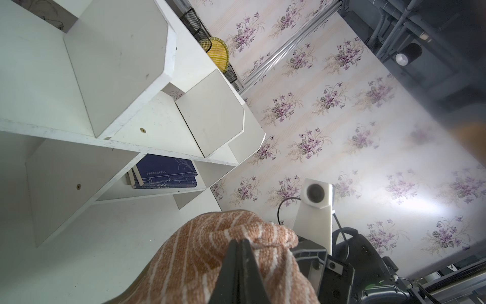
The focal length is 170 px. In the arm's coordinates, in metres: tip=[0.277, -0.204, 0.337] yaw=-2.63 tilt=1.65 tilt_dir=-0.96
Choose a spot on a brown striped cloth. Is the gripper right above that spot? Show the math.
Brown striped cloth: at (184, 279)
Where the gripper would land: (216, 261)
Gap right in the image ≈ -0.007 m
Gap up in the image ≈ -0.006 m
Image right, in the arm's axes = (cos(yaw), sin(yaw)) = (cos(-2.63), sin(-2.63)) = (-0.872, -0.490)
Image up, in the arm's axes = (-sin(yaw), cos(yaw)) = (0.490, -0.872)
Move = gap right × image right + gap up × image up = -0.007 × (-0.872, -0.490) + (-0.006) × (0.490, -0.872) = (0.003, 0.009) m
Target = tip + move = (0.277, -0.204) + (0.003, 0.009) = (0.280, -0.195) m
Distance to move = √(0.003² + 0.009²) = 0.009 m
Lined up (within 0.02 m)? 0.009 < 0.02, so yes
